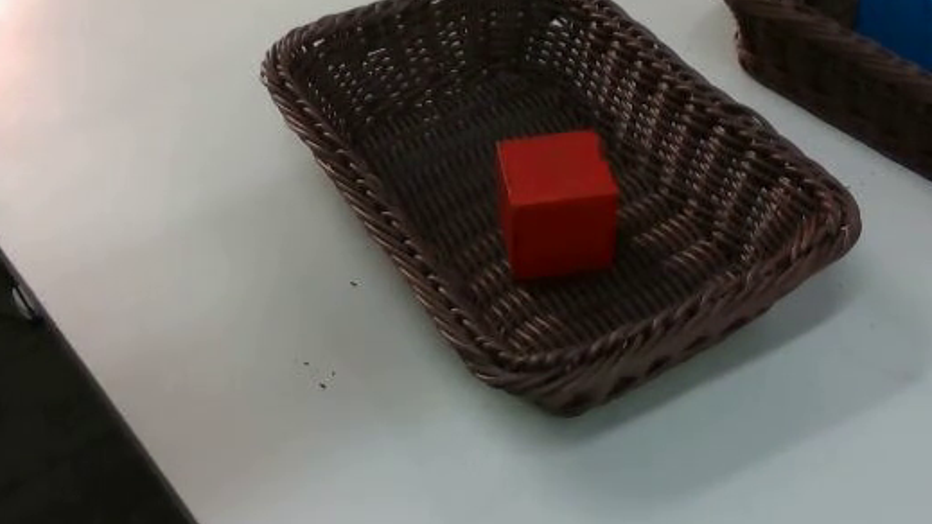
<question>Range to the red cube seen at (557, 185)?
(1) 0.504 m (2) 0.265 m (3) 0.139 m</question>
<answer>1</answer>
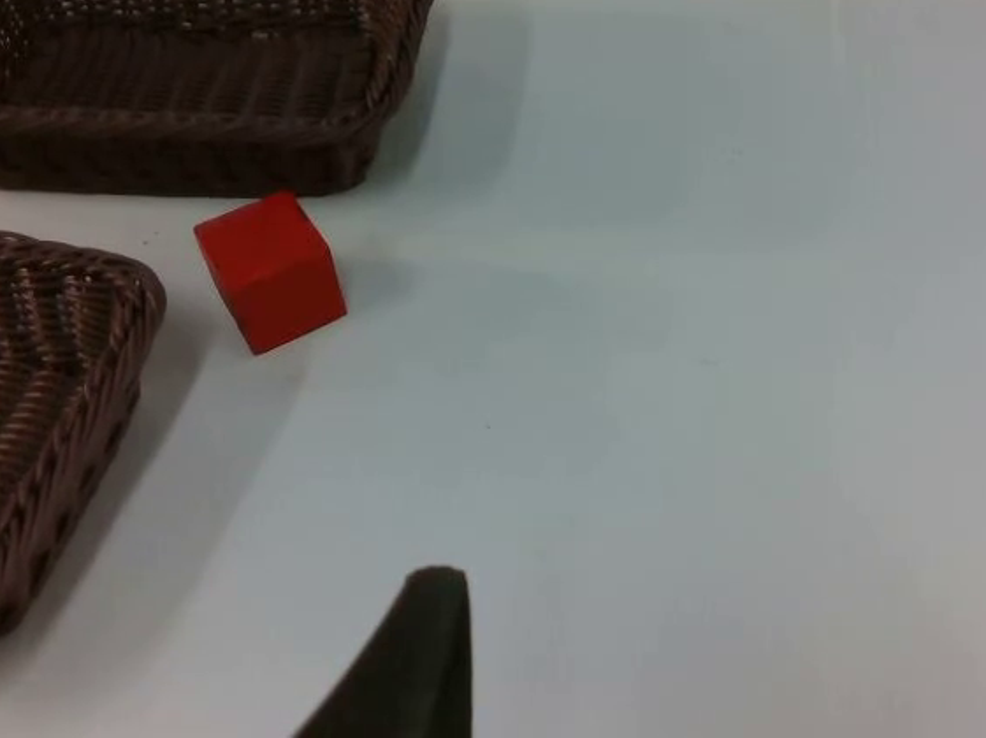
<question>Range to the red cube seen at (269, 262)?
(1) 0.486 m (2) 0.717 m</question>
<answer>1</answer>
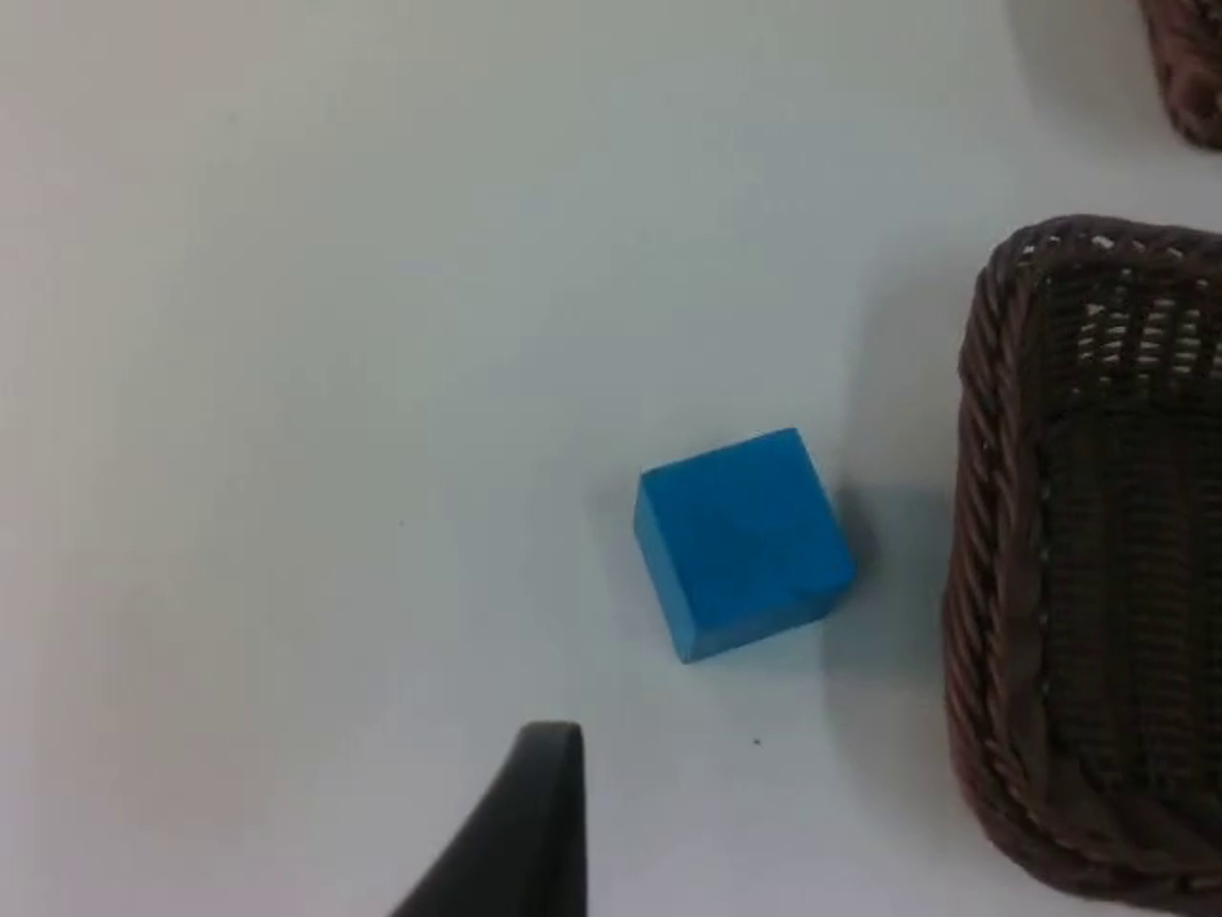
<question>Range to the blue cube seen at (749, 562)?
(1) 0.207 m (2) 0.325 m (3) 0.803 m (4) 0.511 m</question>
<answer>2</answer>
